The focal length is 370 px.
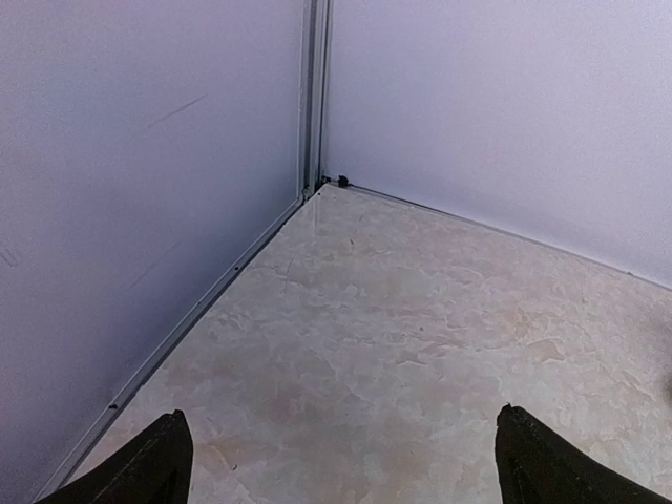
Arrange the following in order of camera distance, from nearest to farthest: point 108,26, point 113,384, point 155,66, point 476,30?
point 108,26, point 155,66, point 113,384, point 476,30

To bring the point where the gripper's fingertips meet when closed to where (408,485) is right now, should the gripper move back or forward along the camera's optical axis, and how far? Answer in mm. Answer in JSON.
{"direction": "forward", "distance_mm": 133}

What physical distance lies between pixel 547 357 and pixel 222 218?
1.254ft

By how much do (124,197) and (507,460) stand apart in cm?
30.2

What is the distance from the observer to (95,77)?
19.9 centimetres

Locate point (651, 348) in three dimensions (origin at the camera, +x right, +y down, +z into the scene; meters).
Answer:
(0.382, 0.116, 0.326)

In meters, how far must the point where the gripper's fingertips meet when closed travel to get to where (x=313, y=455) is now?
0.180

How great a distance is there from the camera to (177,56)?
266 millimetres

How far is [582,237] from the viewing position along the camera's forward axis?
0.473 meters

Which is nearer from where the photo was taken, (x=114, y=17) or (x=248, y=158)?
(x=114, y=17)

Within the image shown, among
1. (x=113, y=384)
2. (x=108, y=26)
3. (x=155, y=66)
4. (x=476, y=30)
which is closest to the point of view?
(x=108, y=26)

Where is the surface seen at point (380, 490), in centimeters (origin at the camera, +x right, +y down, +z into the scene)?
(3.1, 16.8, 22.4)

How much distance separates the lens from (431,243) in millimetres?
458

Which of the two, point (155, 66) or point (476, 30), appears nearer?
point (155, 66)

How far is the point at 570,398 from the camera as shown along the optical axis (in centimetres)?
28.2

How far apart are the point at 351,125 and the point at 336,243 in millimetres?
200

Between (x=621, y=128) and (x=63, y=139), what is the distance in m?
0.585

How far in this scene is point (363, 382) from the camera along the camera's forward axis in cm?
29.8

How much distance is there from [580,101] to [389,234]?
1.018ft

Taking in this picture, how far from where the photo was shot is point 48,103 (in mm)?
172

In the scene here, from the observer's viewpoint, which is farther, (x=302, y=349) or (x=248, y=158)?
(x=248, y=158)

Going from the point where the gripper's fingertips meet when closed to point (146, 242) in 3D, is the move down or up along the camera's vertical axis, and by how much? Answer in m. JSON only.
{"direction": "up", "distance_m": 0.060}

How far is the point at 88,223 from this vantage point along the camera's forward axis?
236mm

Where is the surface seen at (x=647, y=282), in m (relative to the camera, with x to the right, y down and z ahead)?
(0.467, 0.046, 0.420)

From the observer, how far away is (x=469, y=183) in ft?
1.667

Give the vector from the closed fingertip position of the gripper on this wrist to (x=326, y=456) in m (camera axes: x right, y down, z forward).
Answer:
(-0.009, 0.098, 0.150)

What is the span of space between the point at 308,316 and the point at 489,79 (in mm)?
365
